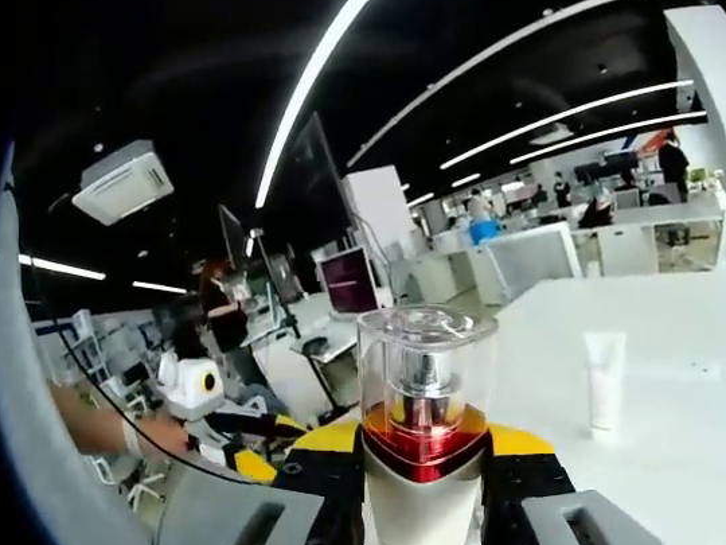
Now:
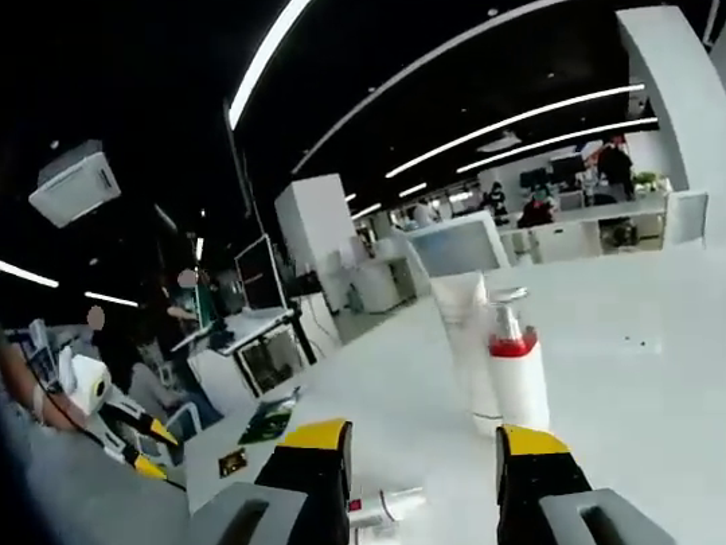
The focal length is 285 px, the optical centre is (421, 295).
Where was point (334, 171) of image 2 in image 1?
[389, 163]
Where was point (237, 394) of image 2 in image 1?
[308, 391]
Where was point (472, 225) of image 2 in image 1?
[550, 236]
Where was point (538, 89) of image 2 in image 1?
[590, 84]
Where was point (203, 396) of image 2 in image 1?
[267, 389]
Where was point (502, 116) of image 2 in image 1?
[555, 110]
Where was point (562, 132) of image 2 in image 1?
[614, 125]
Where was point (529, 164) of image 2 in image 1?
[581, 157]
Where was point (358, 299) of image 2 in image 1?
[417, 289]
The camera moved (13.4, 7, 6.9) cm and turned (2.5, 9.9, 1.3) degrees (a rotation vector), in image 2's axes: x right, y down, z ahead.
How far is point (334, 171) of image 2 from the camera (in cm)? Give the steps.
Same point in image 1: (389, 163)
Lens distortion: too large to triangulate
Depth: about 478.1 cm
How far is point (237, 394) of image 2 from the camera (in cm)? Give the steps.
Same point in image 1: (308, 391)
Lens distortion: too large to triangulate
Depth: about 152.6 cm
